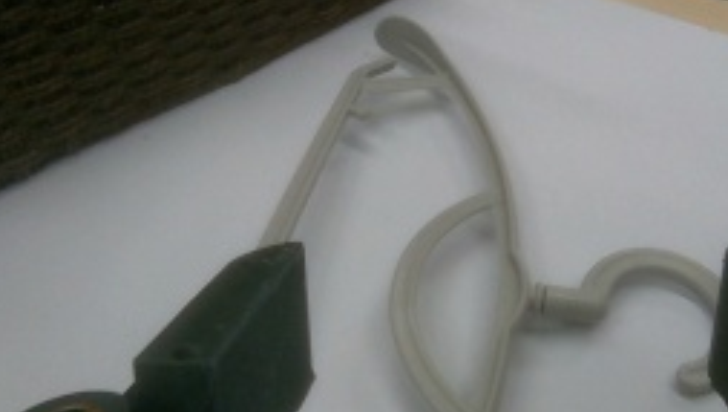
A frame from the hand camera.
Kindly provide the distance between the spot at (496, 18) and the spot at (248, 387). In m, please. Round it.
Straight line: 0.40 m.
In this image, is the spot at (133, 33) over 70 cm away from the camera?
No.
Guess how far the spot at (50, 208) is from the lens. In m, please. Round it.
It's roughly 0.33 m from the lens.
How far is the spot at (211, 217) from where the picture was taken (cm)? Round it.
I'd estimate 31 cm.
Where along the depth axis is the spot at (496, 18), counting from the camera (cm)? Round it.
It's about 43 cm away.
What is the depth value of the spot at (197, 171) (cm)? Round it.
About 34 cm.
